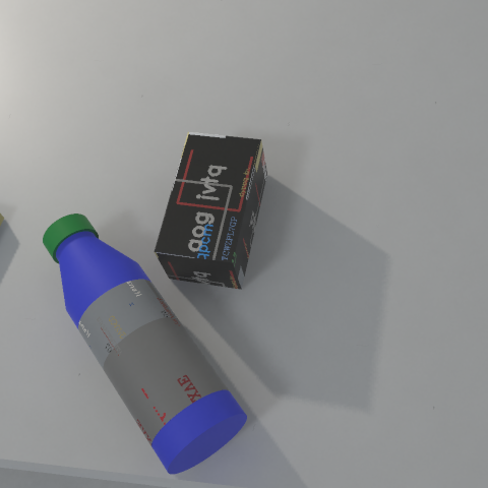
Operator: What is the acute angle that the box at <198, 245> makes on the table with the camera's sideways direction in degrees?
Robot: 78°
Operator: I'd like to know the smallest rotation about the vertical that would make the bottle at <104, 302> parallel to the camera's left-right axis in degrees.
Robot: 55°
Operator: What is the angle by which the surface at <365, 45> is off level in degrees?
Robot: 0°
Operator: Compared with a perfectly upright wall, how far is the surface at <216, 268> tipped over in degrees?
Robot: 0°
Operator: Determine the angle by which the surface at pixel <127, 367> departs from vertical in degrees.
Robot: 62°
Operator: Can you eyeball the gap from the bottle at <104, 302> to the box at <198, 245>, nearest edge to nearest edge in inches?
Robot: 0.4 inches
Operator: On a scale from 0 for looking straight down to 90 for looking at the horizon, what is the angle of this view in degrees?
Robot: 27°
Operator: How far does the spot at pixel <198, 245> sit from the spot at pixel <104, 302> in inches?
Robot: 2.4 inches
